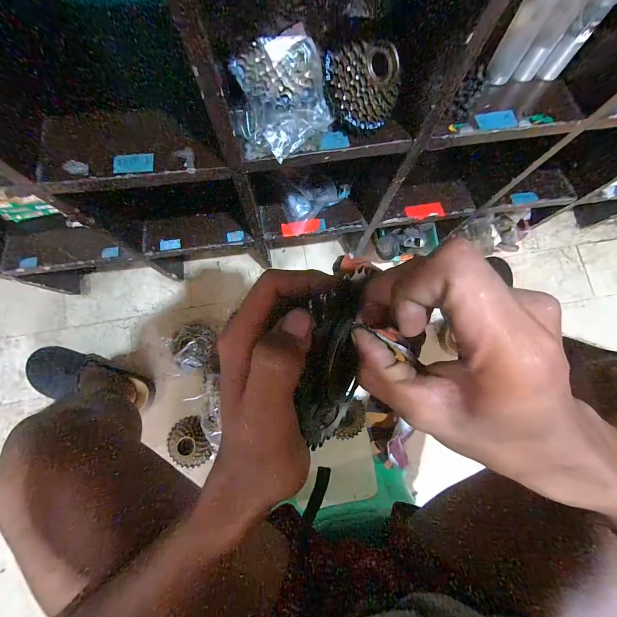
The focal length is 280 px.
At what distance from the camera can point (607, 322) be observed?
76.2 cm

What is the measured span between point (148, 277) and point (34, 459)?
55.3 centimetres

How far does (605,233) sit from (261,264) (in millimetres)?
952

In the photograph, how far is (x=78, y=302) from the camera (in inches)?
26.94

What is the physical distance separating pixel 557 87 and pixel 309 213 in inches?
14.87

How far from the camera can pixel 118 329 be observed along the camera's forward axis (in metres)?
0.673

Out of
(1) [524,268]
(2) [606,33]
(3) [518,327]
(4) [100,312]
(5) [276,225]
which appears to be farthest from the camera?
(1) [524,268]

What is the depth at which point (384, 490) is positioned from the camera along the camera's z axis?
53.7cm

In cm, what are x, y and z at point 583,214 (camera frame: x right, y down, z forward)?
(76.1, -25.9, 78.1)

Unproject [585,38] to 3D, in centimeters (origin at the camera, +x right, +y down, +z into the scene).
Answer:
(31.9, -31.0, 32.5)

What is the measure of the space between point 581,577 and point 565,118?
521 millimetres

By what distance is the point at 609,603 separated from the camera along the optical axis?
253 mm

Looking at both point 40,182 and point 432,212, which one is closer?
point 40,182

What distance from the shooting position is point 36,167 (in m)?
0.306

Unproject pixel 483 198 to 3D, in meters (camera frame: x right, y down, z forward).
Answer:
(0.331, -0.208, 0.534)

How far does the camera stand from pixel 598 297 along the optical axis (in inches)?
29.86

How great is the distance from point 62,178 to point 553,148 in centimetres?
64.5

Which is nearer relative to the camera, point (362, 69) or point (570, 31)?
point (362, 69)

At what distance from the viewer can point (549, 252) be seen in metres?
0.774

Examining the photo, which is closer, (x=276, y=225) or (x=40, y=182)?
(x=40, y=182)

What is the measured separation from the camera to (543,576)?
28.7 cm

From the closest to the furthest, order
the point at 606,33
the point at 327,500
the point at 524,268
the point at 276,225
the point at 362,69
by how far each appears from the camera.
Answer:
the point at 362,69 → the point at 606,33 → the point at 276,225 → the point at 327,500 → the point at 524,268

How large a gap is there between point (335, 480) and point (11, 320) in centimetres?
86.2
